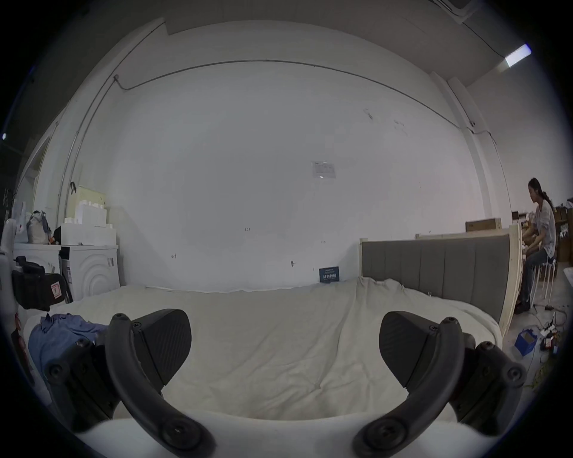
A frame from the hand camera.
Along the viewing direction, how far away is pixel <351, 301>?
Roughly 77.9 cm.
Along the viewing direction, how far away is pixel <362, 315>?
It's roughly 61.1 cm from the lens.
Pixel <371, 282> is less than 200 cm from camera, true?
Yes
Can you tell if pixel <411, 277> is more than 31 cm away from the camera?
Yes
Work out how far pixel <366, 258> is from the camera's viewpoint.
Somewhere near 123.5 cm.
